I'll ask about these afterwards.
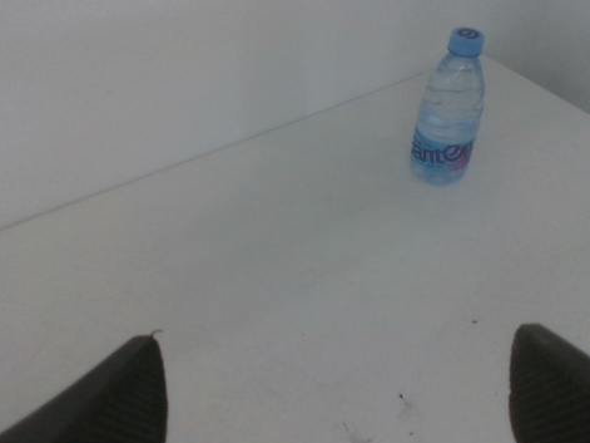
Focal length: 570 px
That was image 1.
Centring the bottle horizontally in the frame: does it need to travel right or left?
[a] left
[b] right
[a] left
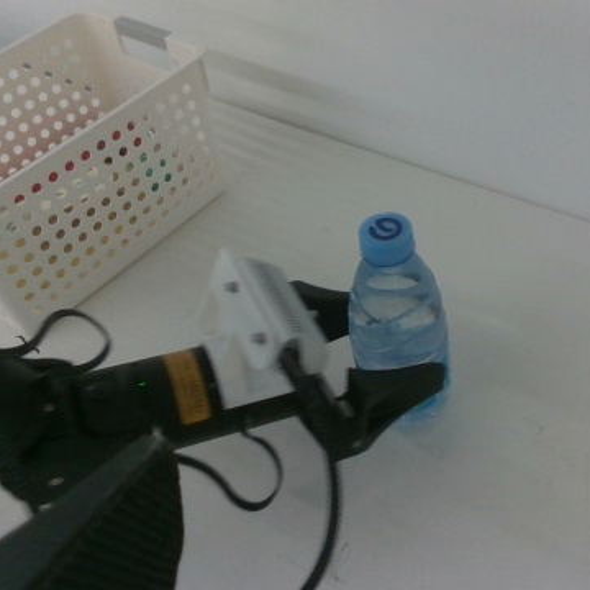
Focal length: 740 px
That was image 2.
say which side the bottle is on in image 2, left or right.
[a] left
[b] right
[b] right
